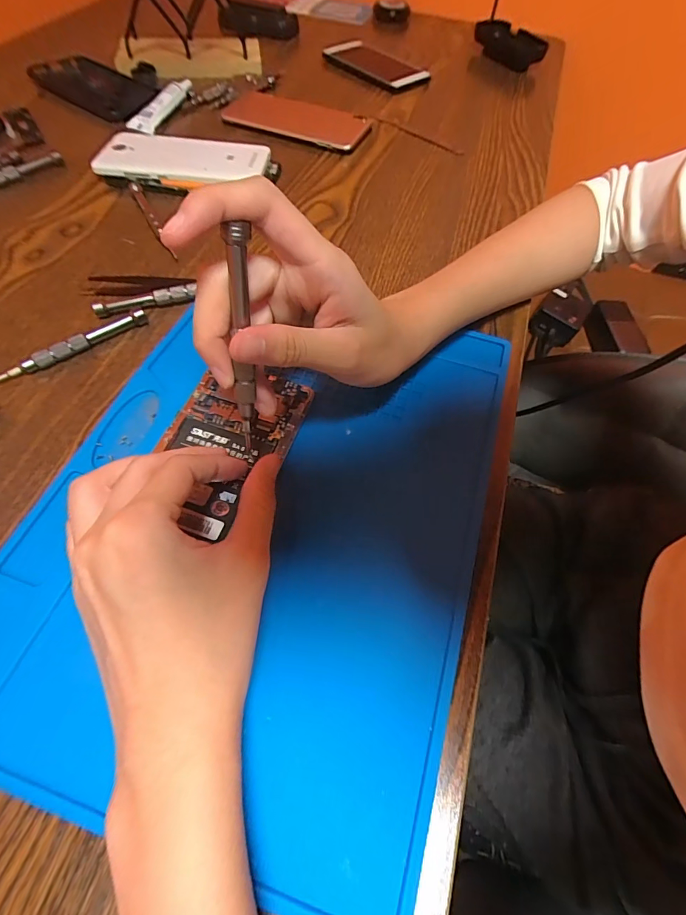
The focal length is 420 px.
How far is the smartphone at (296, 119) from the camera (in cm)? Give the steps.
Edges: (230, 104), (365, 137)
Physical size parallel to the image plane: about 15.0 cm
Size in the image = sqrt((365 - 230)^2 + (137 - 104)^2) = 139 px
Depth = focal length * physical size / size in the image = 420 * 15.0 / 139 = 45.3 cm
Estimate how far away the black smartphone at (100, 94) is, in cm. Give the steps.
Edges: (32, 65), (139, 112)
Physical size parallel to the image plane: about 13.2 cm
Size in the image = sqrt((139 - 32)^2 + (112 - 65)^2) = 117 px
Depth = focal length * physical size / size in the image = 420 * 13.2 / 117 = 47.4 cm
